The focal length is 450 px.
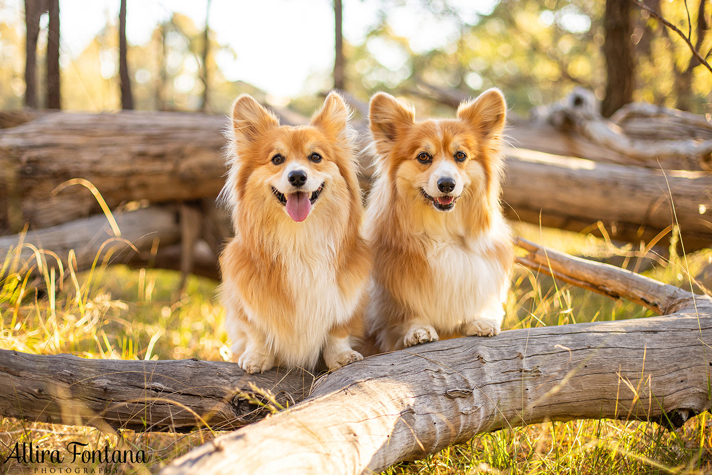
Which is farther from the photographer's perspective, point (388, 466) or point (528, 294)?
point (528, 294)

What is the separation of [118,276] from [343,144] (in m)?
5.92

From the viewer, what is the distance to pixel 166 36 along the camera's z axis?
966 centimetres

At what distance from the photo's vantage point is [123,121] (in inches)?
216

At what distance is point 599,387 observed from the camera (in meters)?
2.46

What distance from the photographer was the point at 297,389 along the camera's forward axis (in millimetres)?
2643

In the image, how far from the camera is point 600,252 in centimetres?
600

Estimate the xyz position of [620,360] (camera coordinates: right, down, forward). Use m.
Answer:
(1.49, 0.70, 2.53)

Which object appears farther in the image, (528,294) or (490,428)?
(528,294)

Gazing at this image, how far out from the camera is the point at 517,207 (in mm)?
5656

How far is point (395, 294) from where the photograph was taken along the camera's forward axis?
2.99 metres

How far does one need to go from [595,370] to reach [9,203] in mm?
5755

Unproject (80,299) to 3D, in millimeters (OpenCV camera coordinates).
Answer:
(-2261, 504, 3664)

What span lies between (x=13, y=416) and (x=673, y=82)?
13182mm

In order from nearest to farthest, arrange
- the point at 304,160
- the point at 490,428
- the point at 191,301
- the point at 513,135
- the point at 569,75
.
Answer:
the point at 490,428 < the point at 304,160 < the point at 191,301 < the point at 513,135 < the point at 569,75

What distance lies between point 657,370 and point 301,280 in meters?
2.09

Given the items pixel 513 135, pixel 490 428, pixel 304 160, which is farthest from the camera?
pixel 513 135

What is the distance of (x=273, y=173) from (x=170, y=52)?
2388cm

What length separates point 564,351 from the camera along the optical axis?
2.56 metres

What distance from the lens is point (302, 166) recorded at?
2.71 metres

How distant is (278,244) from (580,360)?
1.87 metres

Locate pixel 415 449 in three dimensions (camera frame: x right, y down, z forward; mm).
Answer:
(280, 998, 2109)

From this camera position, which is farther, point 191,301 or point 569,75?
point 569,75
